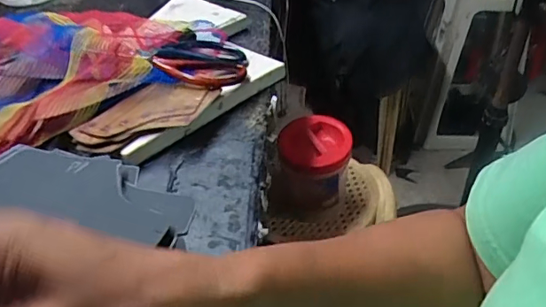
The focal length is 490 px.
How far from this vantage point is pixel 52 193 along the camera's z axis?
0.342 meters

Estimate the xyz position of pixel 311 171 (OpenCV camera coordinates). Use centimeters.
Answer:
(6.3, 2.8, 78.9)

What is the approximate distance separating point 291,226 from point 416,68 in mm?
898

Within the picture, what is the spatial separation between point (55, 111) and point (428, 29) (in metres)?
1.376

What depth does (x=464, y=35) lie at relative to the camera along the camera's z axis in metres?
1.462

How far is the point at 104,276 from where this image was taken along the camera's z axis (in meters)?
0.192

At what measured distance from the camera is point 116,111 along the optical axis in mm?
496

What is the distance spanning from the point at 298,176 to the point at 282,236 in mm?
113

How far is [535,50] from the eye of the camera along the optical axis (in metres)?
1.824

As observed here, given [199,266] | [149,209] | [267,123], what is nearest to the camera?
[199,266]

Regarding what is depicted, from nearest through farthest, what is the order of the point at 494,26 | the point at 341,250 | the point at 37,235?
the point at 37,235 → the point at 341,250 → the point at 494,26

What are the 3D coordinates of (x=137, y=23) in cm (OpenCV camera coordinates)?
(-16.6, -16.2, 61.9)

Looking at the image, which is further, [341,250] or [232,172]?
[232,172]

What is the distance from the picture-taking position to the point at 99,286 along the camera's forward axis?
18.9cm

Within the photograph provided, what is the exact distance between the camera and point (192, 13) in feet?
2.316

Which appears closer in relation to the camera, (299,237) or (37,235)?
(37,235)

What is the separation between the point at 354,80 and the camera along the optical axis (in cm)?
137.1

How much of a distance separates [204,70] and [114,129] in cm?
12.3

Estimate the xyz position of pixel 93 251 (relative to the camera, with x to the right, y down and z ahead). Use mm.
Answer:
(-67, 37, 198)

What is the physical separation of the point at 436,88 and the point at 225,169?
1.286 m

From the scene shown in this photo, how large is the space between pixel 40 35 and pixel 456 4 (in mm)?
1213

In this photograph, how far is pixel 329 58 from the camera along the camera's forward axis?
1.309m

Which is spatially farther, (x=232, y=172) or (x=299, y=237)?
(x=299, y=237)
